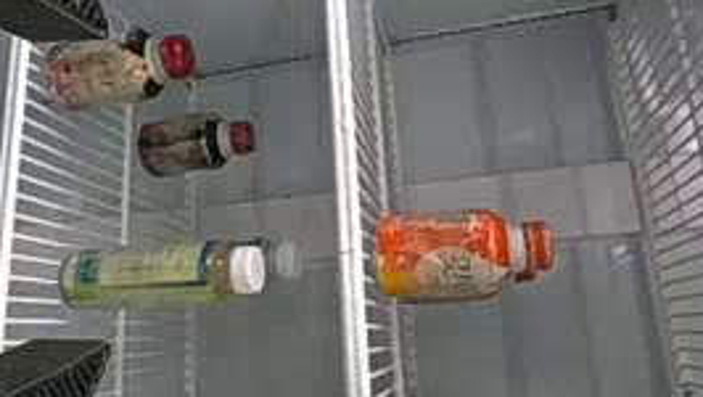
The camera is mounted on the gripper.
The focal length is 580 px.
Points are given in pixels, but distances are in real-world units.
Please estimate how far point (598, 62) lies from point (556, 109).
7.9 cm
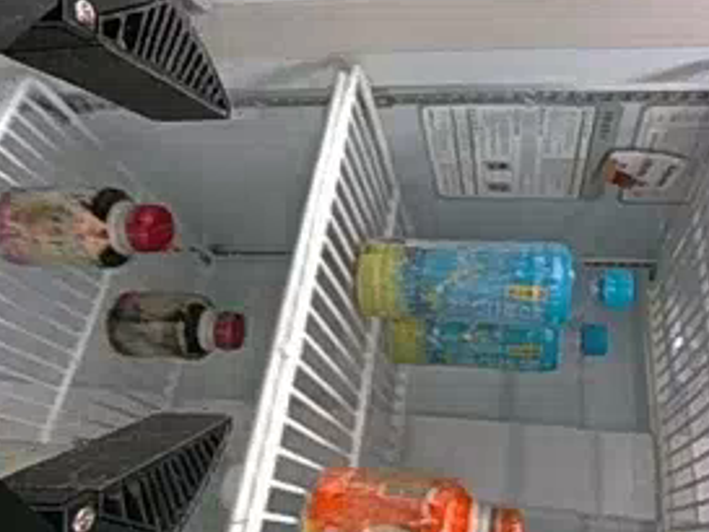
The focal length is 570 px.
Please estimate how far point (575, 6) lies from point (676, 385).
37.6 cm
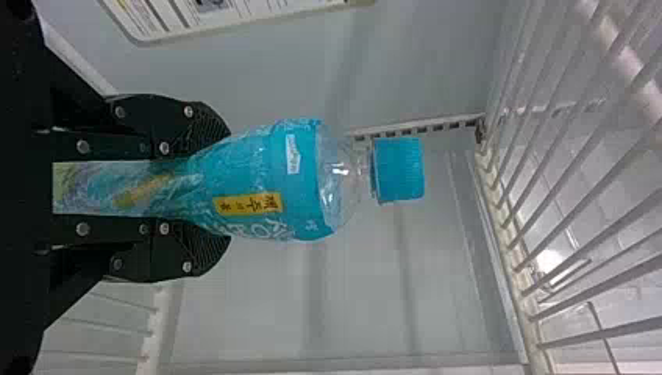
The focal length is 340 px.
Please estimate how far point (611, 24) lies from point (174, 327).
34.7 cm
